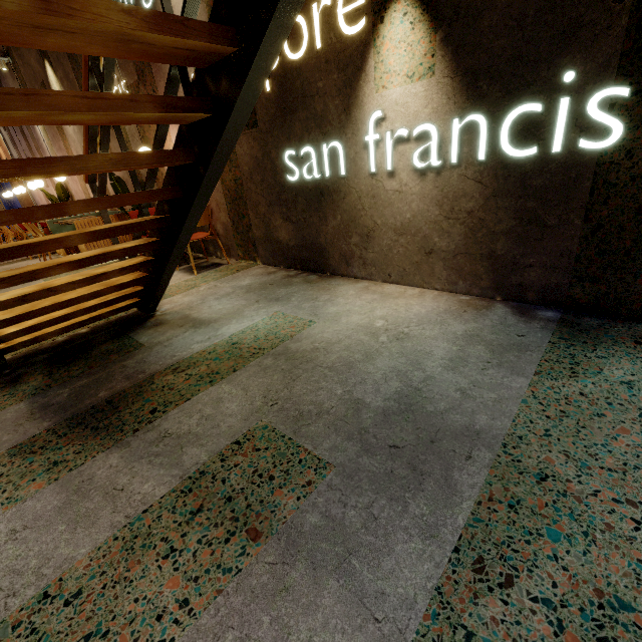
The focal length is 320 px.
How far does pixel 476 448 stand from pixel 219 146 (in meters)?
1.77

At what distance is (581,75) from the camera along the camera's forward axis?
5.92ft

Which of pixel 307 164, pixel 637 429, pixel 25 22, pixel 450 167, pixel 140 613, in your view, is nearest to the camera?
pixel 25 22

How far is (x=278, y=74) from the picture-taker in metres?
3.10

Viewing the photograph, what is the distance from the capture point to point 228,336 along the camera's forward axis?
8.51 ft

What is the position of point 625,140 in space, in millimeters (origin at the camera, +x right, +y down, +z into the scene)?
(1701, -1006, 1794)

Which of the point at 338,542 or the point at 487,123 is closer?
the point at 338,542

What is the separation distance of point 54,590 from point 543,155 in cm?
317

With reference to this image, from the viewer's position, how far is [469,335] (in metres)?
2.16

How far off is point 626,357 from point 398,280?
5.77 feet

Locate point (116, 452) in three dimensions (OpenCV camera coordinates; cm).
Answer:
(-101, 65, 158)

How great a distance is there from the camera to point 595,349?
1.85 m

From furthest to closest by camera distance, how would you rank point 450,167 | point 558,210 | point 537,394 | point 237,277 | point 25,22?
point 237,277, point 450,167, point 558,210, point 537,394, point 25,22

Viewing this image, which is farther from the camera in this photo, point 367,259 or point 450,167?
point 367,259

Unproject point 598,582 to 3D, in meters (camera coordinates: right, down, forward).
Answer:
(0.78, 0.74, 0.90)

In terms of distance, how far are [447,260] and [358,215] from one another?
97 cm

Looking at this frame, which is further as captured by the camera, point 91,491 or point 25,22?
point 91,491

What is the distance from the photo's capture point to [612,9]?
1643 mm

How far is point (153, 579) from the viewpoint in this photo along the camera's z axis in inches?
41.4

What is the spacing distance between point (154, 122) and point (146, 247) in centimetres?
101

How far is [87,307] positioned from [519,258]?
3453mm

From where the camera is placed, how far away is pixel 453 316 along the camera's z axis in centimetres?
243

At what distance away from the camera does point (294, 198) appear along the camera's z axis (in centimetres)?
360
